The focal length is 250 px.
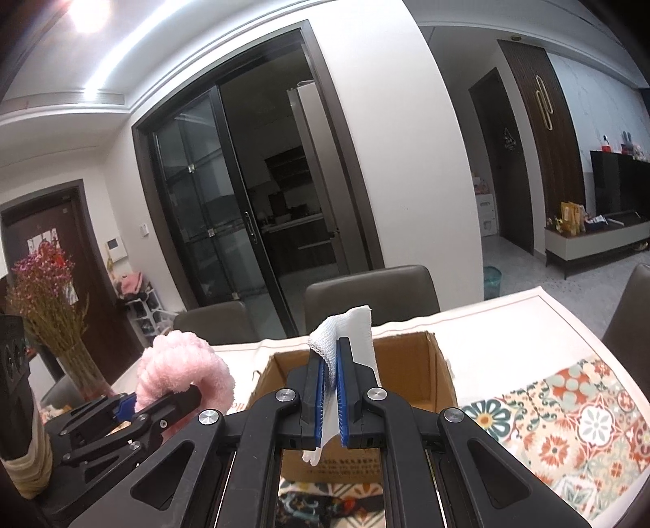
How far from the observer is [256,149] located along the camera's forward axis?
3.227 m

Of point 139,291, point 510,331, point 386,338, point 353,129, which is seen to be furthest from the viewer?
point 139,291

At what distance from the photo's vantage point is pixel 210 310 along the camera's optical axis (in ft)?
2.577

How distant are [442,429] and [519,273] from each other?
2.577m

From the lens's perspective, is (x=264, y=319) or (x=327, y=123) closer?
(x=327, y=123)

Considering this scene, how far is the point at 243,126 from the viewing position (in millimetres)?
2792

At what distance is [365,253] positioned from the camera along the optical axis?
151.6 cm

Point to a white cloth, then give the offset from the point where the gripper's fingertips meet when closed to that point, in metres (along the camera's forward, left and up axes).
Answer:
[354,329], offset (0.019, -0.014, 0.007)

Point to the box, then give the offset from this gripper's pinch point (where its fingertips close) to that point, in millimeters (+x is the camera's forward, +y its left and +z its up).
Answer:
[410,366], offset (204, -117, -88)

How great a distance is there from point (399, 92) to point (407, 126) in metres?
0.202

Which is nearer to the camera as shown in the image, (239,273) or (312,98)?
(312,98)

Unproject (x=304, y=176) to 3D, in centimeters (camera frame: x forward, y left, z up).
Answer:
(341.4, 35.0, 149.5)

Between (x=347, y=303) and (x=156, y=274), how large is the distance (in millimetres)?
1834

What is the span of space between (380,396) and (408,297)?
0.596m

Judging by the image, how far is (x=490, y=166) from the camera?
2661 mm

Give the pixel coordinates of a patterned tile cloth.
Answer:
[569, 414]

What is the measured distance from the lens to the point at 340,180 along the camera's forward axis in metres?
1.405

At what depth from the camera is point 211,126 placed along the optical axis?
132.3 centimetres

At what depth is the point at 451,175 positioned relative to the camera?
44.50 inches

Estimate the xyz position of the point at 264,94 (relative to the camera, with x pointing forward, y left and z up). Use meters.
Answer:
(2.059, 0.682, 1.967)
